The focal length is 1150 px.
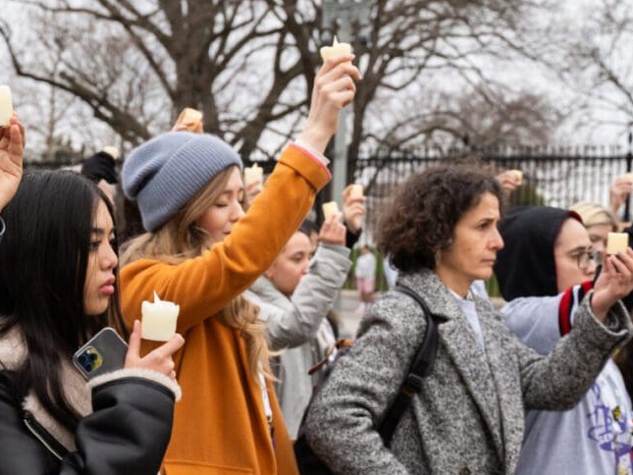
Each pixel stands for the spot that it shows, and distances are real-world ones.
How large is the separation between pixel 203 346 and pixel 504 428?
871mm

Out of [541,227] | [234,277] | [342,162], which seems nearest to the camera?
[234,277]

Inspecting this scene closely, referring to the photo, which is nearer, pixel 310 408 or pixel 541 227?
pixel 310 408

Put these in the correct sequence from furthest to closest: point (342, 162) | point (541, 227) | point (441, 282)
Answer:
point (342, 162)
point (541, 227)
point (441, 282)

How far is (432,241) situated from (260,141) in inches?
783

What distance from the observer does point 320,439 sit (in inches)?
121

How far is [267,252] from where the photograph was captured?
2802mm

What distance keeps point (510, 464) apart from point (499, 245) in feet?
2.12

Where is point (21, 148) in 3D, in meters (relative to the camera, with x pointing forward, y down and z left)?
(2.15, -0.17, 0.56)

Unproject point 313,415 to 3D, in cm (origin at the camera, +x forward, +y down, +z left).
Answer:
(311, 48, 1)

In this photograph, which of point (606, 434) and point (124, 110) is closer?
point (606, 434)

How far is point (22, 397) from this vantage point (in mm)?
2214

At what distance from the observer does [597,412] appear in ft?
11.8

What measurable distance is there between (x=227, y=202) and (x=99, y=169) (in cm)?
226

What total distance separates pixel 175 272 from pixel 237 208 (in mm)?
375

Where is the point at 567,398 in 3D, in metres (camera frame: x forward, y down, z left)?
(3.42, 0.47, -0.72)

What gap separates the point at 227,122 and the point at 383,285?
9160 millimetres

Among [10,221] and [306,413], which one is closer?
[10,221]

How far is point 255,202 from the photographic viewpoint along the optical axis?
2.81m

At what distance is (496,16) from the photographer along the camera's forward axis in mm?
22682

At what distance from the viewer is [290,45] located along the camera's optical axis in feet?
81.1

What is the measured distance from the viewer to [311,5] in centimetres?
2258

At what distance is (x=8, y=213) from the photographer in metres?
2.38
